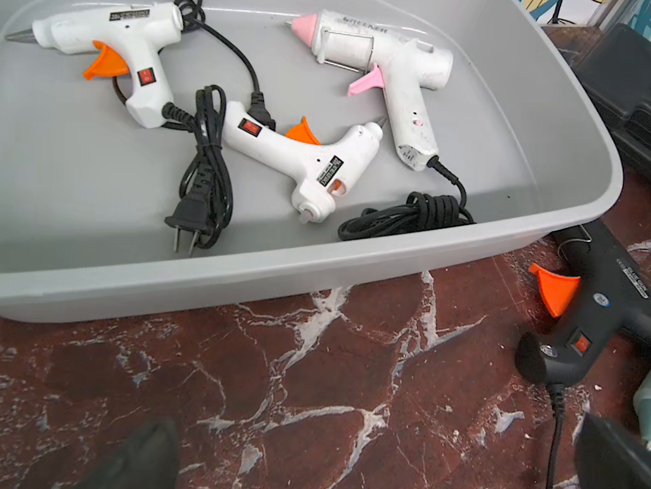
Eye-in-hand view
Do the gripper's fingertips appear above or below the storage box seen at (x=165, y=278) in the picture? In the picture, the gripper's fingertips are below the storage box seen at (x=165, y=278).
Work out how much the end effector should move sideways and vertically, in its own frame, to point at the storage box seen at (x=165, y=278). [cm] Aligning the claw with the storage box seen at (x=165, y=278) in gripper coordinates takes 9.1 cm left and 2.4 cm down.
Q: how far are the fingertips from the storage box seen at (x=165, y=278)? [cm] The gap is 12.7 cm.
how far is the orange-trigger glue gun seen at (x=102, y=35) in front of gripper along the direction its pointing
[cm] Around 27.1 cm forward.
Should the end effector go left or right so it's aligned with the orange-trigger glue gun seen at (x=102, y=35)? Left, I think.
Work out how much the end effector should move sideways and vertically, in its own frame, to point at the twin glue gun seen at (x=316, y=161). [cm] It's 4.5 cm left and 3.6 cm down in the gripper's frame.
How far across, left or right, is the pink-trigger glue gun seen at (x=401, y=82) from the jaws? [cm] Looks like 2.4 cm right.
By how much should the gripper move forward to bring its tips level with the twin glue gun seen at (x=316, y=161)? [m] 0.235 m along the approach axis.
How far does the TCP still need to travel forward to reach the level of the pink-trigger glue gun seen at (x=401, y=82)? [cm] 33.6 cm.
